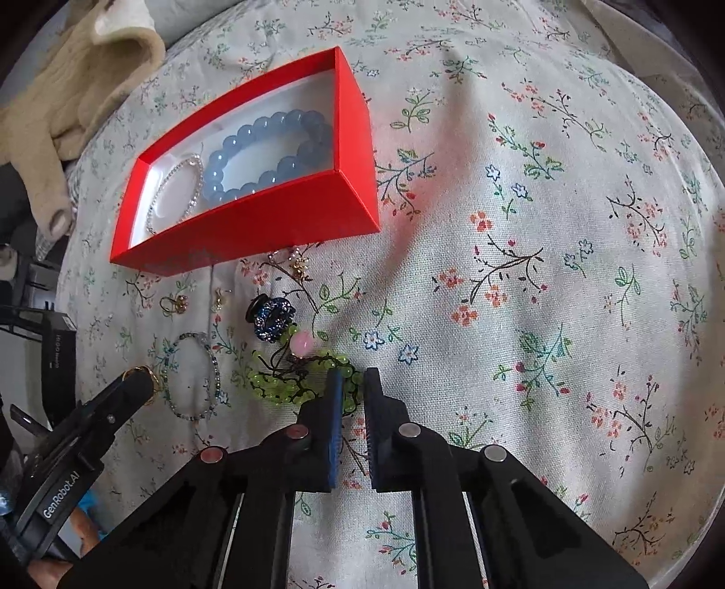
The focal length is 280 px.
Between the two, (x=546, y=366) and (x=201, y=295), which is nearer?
(x=546, y=366)

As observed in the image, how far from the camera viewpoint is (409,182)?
139 millimetres

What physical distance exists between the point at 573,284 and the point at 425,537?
127mm

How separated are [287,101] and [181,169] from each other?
98mm

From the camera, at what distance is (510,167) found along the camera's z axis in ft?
0.39

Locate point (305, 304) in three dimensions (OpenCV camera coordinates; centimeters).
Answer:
(-2.6, -0.1, 14.3)

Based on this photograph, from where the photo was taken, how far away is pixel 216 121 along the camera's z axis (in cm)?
13.8

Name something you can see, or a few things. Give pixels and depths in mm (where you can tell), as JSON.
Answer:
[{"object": "beige garment", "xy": [68, 104]}, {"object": "green bead bracelet", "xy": [290, 380]}, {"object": "red box", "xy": [271, 226], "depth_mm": 124}]

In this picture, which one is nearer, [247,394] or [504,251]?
[504,251]

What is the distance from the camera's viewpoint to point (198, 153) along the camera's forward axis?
15.1cm

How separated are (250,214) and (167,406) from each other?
163 millimetres

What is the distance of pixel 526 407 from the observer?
106mm

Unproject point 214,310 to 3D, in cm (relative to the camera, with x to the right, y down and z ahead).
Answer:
(-9.4, 0.2, 17.0)

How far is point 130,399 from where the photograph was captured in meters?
0.12

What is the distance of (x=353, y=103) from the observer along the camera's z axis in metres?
0.11

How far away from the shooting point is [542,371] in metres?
0.11

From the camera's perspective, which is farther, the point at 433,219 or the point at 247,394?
the point at 247,394

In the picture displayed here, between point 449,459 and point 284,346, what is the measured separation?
3.93 inches
